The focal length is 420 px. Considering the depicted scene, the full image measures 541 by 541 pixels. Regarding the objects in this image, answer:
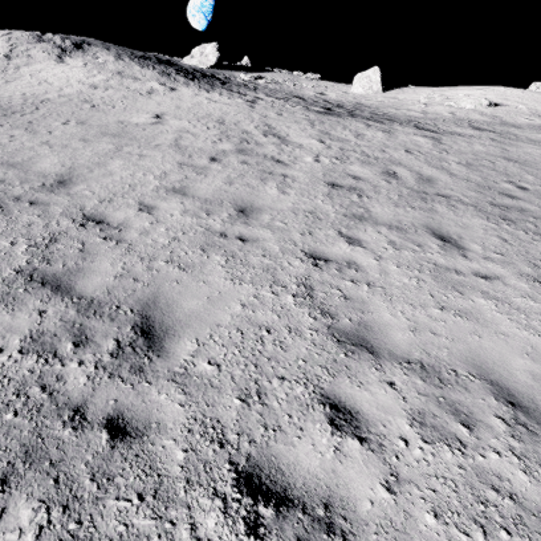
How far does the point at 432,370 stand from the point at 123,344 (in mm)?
3494

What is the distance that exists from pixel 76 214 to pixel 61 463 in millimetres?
5353

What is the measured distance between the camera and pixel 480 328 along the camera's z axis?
572cm

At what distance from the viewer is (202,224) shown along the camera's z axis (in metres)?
8.03

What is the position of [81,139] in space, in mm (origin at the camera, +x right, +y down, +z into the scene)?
(-5716, -4004, 12725)

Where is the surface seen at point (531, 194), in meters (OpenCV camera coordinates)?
(7.16, -2.11, 11.11)

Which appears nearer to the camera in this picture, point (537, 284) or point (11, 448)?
point (11, 448)

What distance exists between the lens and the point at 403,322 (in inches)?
226

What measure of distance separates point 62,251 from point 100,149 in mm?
6421

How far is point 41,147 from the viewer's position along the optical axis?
1159 cm

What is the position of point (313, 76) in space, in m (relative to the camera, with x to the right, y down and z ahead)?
(4.42, -20.08, 41.19)

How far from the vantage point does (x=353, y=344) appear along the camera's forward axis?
528 cm

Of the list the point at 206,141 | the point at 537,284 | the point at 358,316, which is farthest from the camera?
the point at 206,141

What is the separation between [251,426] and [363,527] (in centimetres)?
123

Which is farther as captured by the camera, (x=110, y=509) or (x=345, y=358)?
(x=345, y=358)

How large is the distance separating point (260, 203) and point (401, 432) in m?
6.07

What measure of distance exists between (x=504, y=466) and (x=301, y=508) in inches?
73.8

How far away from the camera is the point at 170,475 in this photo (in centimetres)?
369

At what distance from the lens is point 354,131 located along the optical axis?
56.8 ft

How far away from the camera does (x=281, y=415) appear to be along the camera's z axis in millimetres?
4276

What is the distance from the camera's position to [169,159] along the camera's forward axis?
11686mm

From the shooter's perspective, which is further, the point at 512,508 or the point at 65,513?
the point at 512,508

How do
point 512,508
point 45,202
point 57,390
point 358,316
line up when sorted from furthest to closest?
point 45,202
point 358,316
point 57,390
point 512,508
